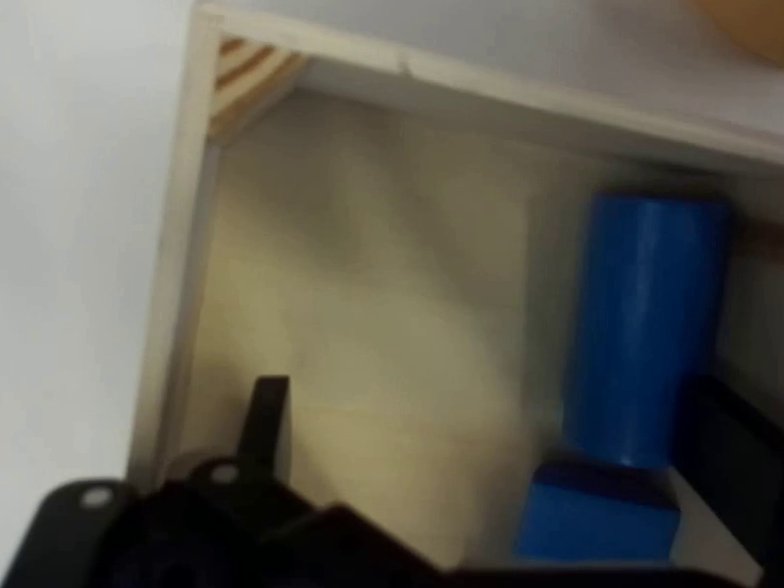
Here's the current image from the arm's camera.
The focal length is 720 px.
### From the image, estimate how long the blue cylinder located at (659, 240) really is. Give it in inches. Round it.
2

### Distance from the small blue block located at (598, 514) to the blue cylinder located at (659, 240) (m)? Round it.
0.07

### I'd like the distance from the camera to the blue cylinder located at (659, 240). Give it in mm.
152

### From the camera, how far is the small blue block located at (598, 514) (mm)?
169

